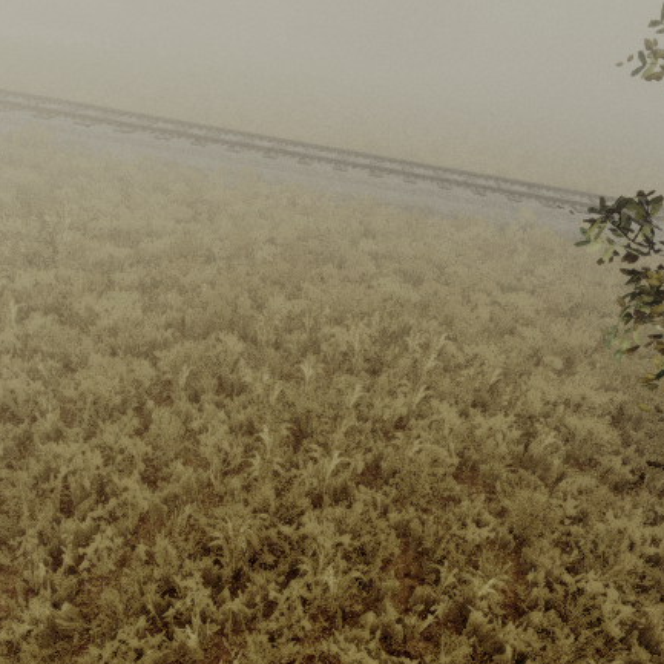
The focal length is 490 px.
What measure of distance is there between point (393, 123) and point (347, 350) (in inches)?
881

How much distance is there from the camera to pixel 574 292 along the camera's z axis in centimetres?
1077

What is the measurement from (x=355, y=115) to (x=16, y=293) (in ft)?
75.8

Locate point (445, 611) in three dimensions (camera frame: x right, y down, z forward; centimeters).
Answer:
(95, 234, 388)

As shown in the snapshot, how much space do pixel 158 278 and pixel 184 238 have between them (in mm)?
1147

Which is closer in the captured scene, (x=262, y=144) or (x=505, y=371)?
(x=505, y=371)

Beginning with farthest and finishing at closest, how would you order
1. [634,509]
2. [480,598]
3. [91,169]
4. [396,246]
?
[91,169] → [396,246] → [634,509] → [480,598]

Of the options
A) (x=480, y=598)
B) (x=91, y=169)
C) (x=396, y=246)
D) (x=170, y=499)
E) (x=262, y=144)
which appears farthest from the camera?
(x=262, y=144)

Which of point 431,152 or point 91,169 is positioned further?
point 431,152

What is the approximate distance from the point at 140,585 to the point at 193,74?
31.1 m

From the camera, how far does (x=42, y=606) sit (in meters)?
3.60

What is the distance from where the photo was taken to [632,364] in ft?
25.1

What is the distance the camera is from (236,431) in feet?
19.6

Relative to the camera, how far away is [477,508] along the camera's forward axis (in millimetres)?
5228

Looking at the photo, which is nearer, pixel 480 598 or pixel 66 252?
pixel 480 598

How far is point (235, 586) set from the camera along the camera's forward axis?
4.38 metres

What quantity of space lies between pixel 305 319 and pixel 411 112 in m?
27.1

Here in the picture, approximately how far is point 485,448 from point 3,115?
16.5 metres

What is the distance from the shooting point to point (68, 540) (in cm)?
424

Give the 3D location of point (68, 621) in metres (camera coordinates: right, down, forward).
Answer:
(-2.14, 2.37, 3.82)
